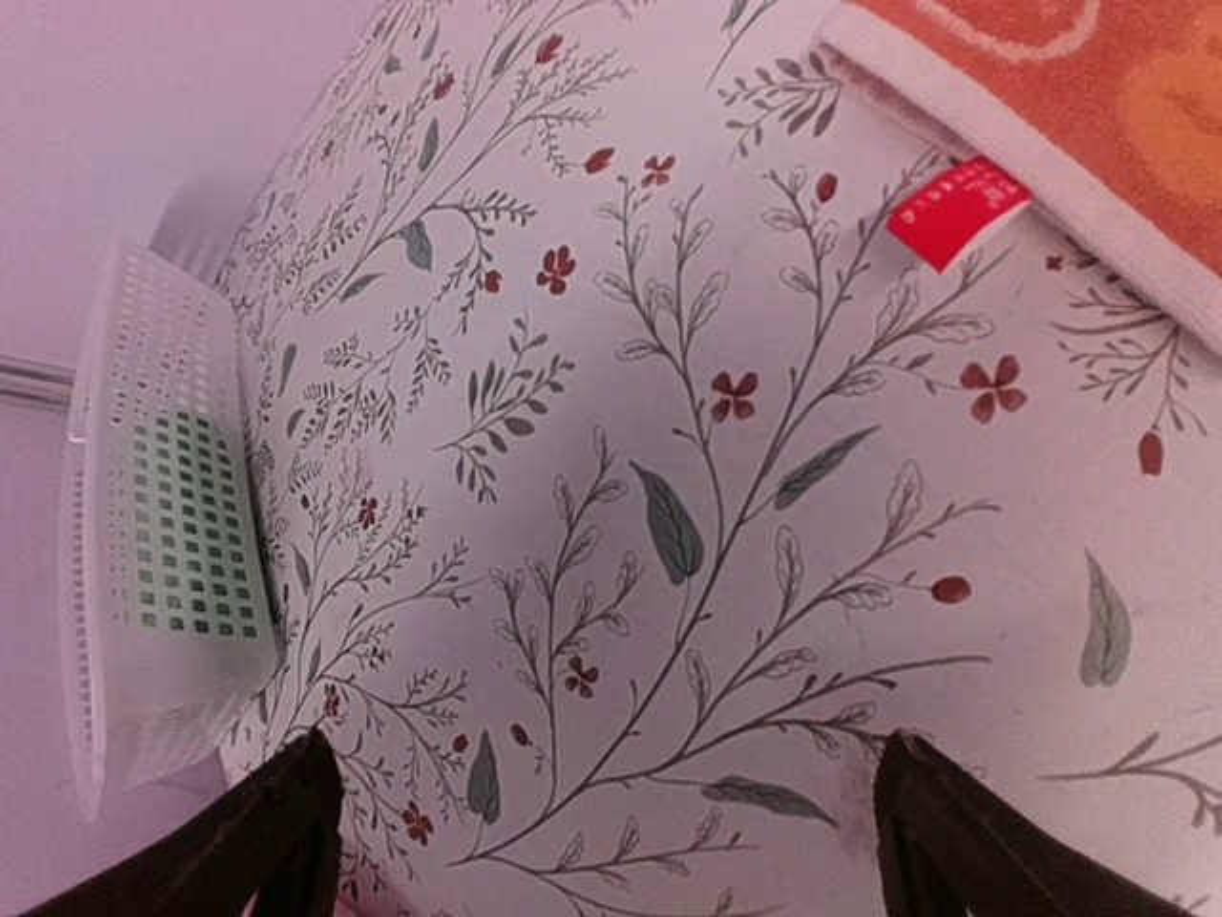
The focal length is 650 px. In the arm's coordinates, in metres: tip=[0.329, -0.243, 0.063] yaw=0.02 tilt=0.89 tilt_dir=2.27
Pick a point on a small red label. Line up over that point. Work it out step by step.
Small red label: at (969, 199)
Where the gripper would land: (765, 715)
Offset right in the picture ≈ 0.061 m
Offset up in the picture ≈ 0.099 m
Picture right, in the arm's axes = (cos(yaw), sin(yaw)) = (cos(0.02), sin(0.02)) = (1.000, 0.020)
Picture up, in the arm's axes = (-sin(yaw), cos(yaw)) = (-0.020, 1.000)
Move = offset right · picture right + offset up · picture up = 0.061 · (1.000, 0.020) + 0.099 · (-0.020, 1.000) = (0.059, 0.100) m
Goal = tip + move = (0.329, -0.243) + (0.059, 0.100) = (0.388, -0.143) m
Length of the move = √(0.059² + 0.100²) = 0.116 m
Lined up before moving (within 0.02 m)? 0.116 ≥ 0.02, so no
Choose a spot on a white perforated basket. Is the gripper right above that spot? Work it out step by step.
White perforated basket: at (167, 640)
Where the gripper would land: (765, 715)
Offset right in the picture ≈ -0.238 m
Offset up in the picture ≈ -0.001 m
Picture right, in the arm's axes = (cos(yaw), sin(yaw)) = (cos(0.02), sin(0.02)) = (1.000, 0.020)
Picture up, in the arm's axes = (-sin(yaw), cos(yaw)) = (-0.020, 1.000)
Move = offset right · picture right + offset up · picture up = -0.238 · (1.000, 0.020) + (-0.001) · (-0.020, 1.000) = (-0.238, -0.006) m
Goal = tip + move = (0.329, -0.243) + (-0.238, -0.006) = (0.091, -0.249) m
Length of the move = √((-0.238)² + (-0.006)²) = 0.238 m
Lined up (within 0.02 m)? 0.238 ≥ 0.02, so no
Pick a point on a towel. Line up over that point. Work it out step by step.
Towel: at (1089, 96)
Where the gripper would land: (765, 715)
Offset right in the picture ≈ 0.094 m
Offset up in the picture ≈ 0.122 m
Picture right, in the arm's axes = (cos(yaw), sin(yaw)) = (cos(0.02), sin(0.02)) = (1.000, 0.020)
Picture up, in the arm's axes = (-sin(yaw), cos(yaw)) = (-0.020, 1.000)
Move = offset right · picture right + offset up · picture up = 0.094 · (1.000, 0.020) + 0.122 · (-0.020, 1.000) = (0.092, 0.124) m
Goal = tip + move = (0.329, -0.243) + (0.092, 0.124) = (0.421, -0.119) m
Length of the move = √(0.092² + 0.124²) = 0.154 m
Lined up before moving (within 0.02 m)? 0.154 ≥ 0.02, so no
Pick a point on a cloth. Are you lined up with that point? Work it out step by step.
Cloth: at (669, 495)
Where the gripper would land: (765, 715)
Offset right in the picture ≈ -0.025 m
Offset up in the picture ≈ 0.054 m
Picture right, in the arm's axes = (cos(yaw), sin(yaw)) = (cos(0.02), sin(0.02)) = (1.000, 0.020)
Picture up, in the arm's axes = (-sin(yaw), cos(yaw)) = (-0.020, 1.000)
Move = offset right · picture right + offset up · picture up = -0.025 · (1.000, 0.020) + 0.054 · (-0.020, 1.000) = (-0.026, 0.053) m
Goal = tip + move = (0.329, -0.243) + (-0.026, 0.053) = (0.303, -0.190) m
Length of the move = √((-0.026)² + 0.053²) = 0.059 m
Lined up (within 0.02 m)? 0.059 ≥ 0.02, so no
